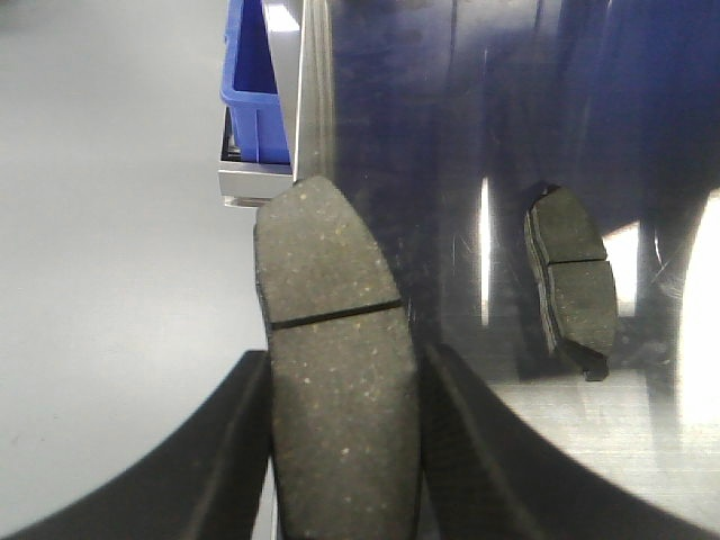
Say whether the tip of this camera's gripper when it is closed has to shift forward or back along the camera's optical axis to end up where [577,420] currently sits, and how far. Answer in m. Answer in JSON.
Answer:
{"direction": "forward", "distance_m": 0.158}

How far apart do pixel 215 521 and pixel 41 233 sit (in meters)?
1.366

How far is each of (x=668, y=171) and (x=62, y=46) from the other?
65.50 inches

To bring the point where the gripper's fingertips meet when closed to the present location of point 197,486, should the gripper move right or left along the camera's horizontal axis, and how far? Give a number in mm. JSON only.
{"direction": "left", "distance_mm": 19}

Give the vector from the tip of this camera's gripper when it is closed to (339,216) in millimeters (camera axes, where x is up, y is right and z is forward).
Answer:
(38, -2, 18)

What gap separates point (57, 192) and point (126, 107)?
0.980ft

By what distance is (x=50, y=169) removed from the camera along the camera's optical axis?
53.18 inches

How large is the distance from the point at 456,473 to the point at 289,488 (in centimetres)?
3.2

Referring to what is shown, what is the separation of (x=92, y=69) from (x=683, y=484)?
5.402ft

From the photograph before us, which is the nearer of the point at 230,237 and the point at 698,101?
the point at 698,101

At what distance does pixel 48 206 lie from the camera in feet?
4.248

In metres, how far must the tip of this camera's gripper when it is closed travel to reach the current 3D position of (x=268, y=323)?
0.022

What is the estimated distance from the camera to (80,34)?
5.282 feet

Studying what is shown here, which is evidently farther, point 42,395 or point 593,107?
point 42,395

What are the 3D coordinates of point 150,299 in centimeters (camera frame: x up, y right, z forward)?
(-11.0, -40.8, 116.9)

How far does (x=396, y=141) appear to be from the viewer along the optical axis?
365 mm

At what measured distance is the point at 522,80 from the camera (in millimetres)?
390

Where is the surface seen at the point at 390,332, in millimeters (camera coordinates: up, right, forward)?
(-18, 10, 118)

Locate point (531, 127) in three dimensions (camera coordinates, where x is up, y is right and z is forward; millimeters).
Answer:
(79, 123, 370)

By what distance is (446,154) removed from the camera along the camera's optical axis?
35.9cm

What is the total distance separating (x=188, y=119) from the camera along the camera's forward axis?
1438mm

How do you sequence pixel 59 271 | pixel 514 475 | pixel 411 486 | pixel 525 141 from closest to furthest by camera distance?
pixel 514 475, pixel 411 486, pixel 525 141, pixel 59 271

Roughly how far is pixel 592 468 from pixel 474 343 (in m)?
0.079

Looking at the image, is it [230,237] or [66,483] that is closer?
[66,483]

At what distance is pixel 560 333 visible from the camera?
0.296 meters

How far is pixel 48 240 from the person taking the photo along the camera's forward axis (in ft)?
4.102

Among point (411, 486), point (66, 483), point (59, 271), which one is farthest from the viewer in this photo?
point (59, 271)
